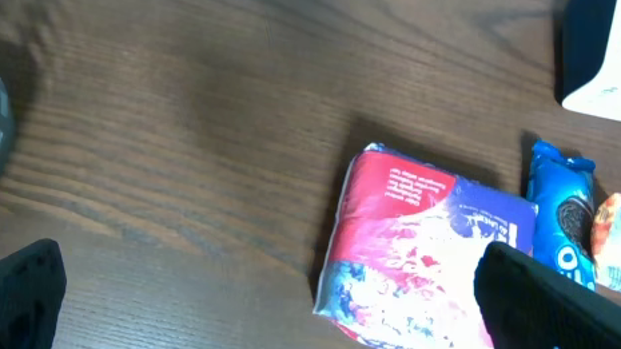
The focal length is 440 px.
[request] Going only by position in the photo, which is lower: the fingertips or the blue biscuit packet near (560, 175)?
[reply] The fingertips.
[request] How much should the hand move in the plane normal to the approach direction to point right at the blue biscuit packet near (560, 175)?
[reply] Right by 22.9 cm, then down by 12.1 cm.
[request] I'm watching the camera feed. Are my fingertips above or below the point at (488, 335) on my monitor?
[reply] Above.
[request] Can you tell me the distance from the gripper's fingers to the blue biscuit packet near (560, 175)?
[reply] 33.4 cm.
